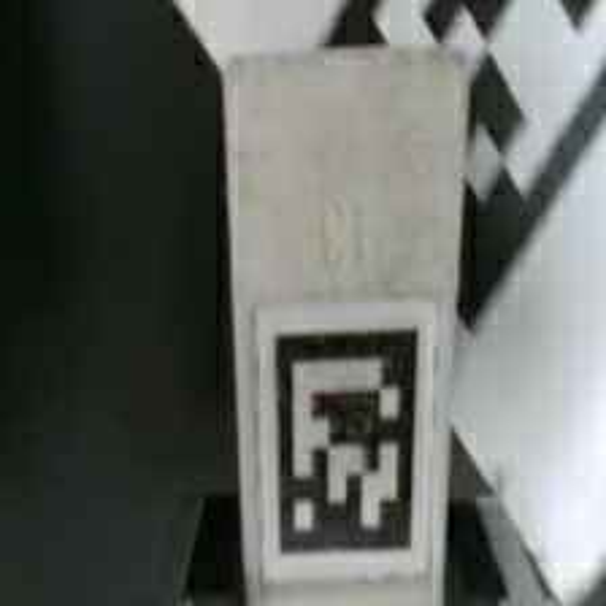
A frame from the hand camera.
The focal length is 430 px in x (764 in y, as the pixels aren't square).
Estimate depth: the spot at (201, 482).
1) 10.0 centimetres
2) 17.1 centimetres
1)
How far is the spot at (117, 442) from me, looking through this camera?
1) 17.1 centimetres
2) 9.8 centimetres
2)
Distance, the spot at (117, 442) to the spot at (112, 564)?
1.9 centimetres.
Looking at this photo, what's the depth of the spot at (112, 564)?
1) 3.4 centimetres
2) 5.9 centimetres
3) 10.3 centimetres
4) 1.9 centimetres
3)
